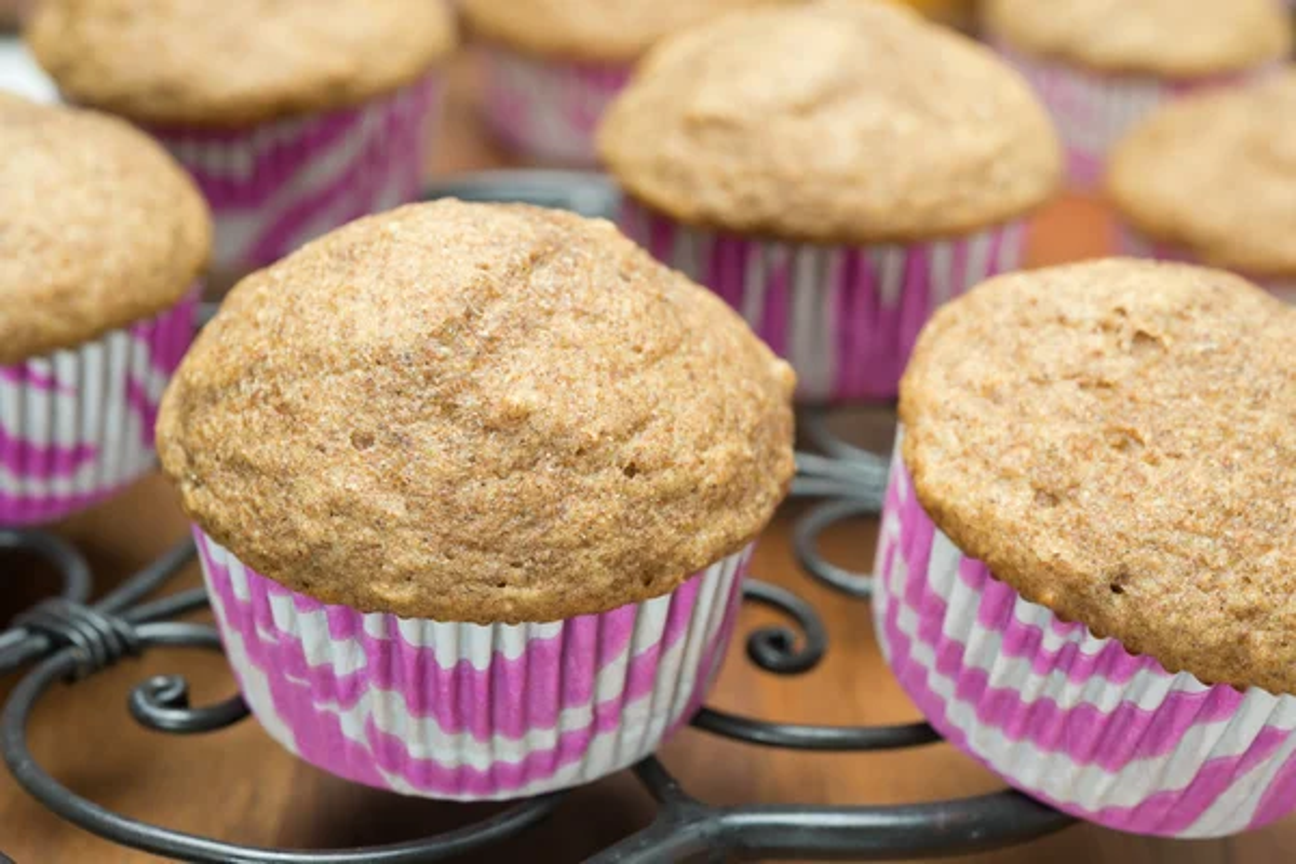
Looking at the cupcake at <474, 495> and pixel <68, 143>, the one further back is pixel <68, 143>.
The camera is separated from pixel <143, 322> by 30 cm.
The camera's distance to the paper cupcake liner at <471, 683> comes out to 25 cm.
Pixel <1262, 662> is at a depth of 24 cm.
The z-distance from the camera to pixel <614, 731> is 26 cm.
The 3D distance between the cupcake at <474, 495> and pixel <614, 731> comes to 4 cm.
Taking depth into account, the paper cupcake liner at <471, 683> and pixel <68, 143> are 11 cm apart.
